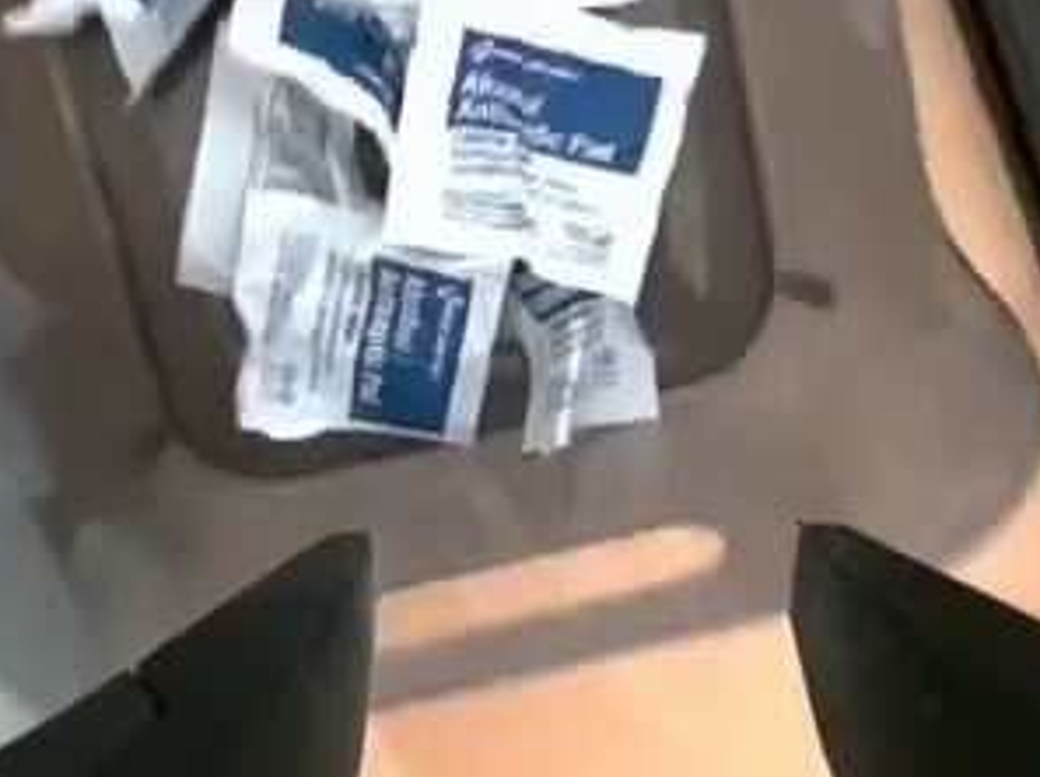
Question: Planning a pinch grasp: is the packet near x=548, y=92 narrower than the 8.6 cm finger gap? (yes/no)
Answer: Yes.

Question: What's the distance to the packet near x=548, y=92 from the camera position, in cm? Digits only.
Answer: 19.5

